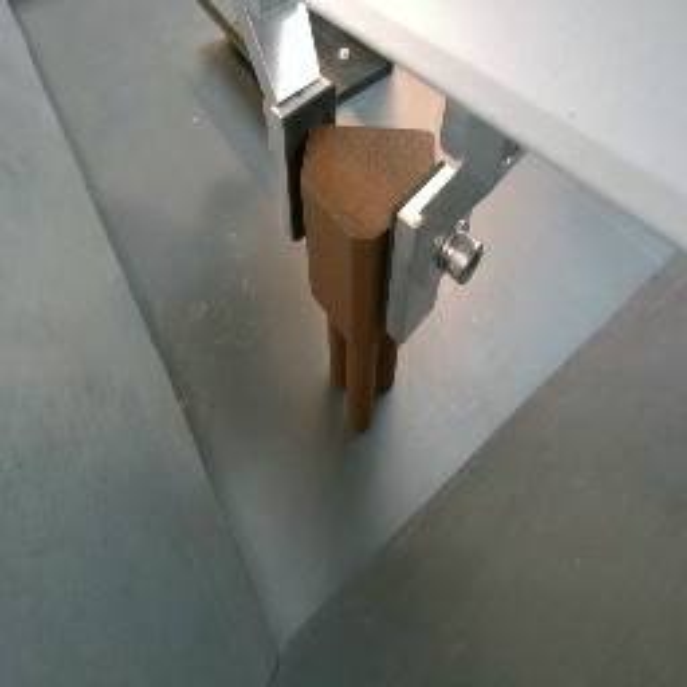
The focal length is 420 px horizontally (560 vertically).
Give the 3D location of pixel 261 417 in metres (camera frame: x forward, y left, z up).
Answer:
(0.204, 0.036, -0.027)

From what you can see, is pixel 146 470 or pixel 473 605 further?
pixel 146 470

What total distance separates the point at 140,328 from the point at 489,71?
0.620 feet

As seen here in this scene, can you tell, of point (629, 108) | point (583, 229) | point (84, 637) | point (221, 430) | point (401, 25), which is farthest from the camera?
point (583, 229)

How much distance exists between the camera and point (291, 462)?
19.3 cm

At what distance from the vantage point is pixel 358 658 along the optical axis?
0.13 metres

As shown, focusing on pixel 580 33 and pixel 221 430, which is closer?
pixel 580 33

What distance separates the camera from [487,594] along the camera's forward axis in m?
0.12

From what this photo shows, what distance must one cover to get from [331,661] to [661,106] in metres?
0.14

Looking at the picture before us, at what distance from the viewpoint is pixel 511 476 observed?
159mm

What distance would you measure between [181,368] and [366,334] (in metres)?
0.12

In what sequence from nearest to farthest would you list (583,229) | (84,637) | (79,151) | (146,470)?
(84,637)
(146,470)
(583,229)
(79,151)

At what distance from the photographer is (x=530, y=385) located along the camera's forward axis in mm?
205

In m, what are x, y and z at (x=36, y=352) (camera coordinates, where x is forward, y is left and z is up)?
(0.165, 0.119, -0.003)

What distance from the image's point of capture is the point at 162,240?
0.839 feet

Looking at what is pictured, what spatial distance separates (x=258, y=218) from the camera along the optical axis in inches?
10.26

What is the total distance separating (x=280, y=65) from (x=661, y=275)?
0.21 m

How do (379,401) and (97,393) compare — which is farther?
(379,401)

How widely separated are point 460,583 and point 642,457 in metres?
0.07

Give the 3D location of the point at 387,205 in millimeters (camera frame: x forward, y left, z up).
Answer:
(116, -14, 29)

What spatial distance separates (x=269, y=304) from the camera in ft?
0.76

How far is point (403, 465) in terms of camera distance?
19.0 centimetres

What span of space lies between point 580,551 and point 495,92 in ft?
0.32
